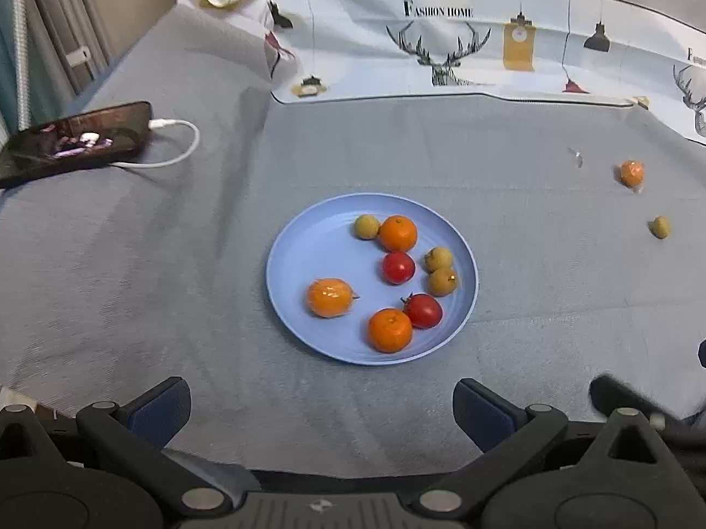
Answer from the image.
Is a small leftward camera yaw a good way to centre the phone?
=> Yes.
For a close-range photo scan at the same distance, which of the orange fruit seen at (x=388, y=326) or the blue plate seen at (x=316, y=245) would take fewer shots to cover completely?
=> The orange fruit.
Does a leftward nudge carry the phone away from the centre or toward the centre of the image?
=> Away from the centre.
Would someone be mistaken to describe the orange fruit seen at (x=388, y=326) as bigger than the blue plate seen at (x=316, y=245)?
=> Yes.
